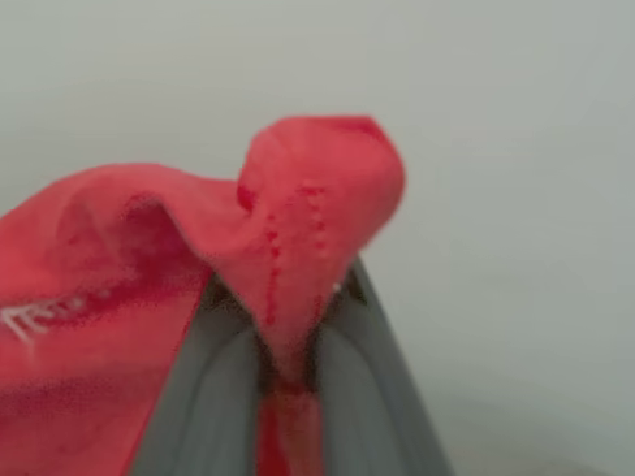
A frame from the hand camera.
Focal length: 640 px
* **line length the surface at x=100, y=147 to the surface at x=241, y=43:** 20.8 centimetres
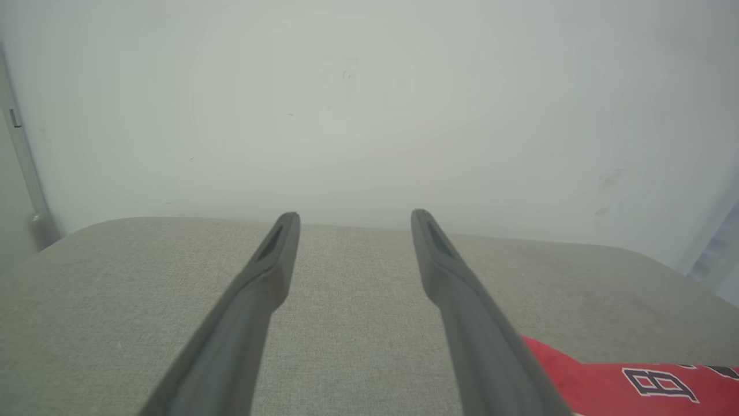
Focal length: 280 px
* **line length the surface at x=433, y=372 to the surface at x=272, y=365:** 14.3 centimetres
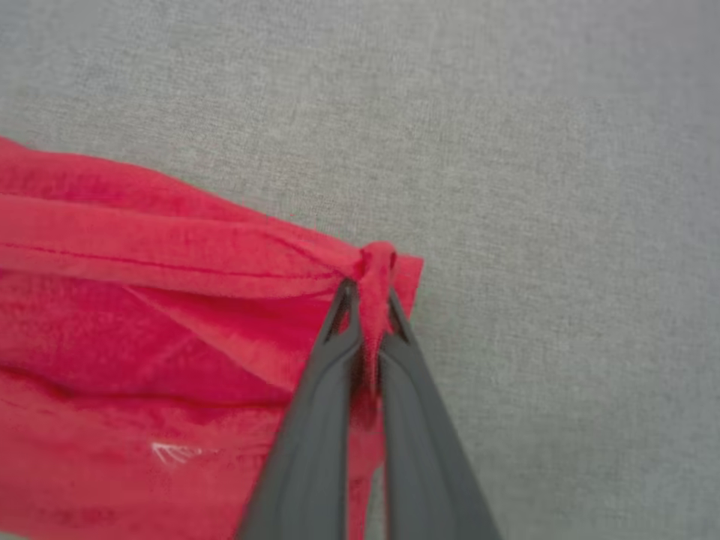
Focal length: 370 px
* **line length the surface at x=414, y=86 to the surface at x=530, y=397:** 16.4 centimetres
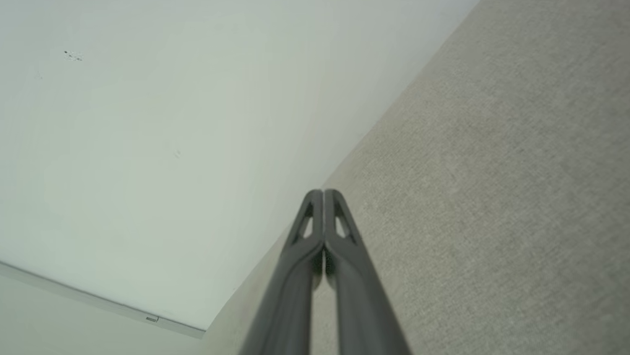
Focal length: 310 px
* **line length the surface at x=560, y=43 to the surface at x=353, y=143:** 46.2 centimetres
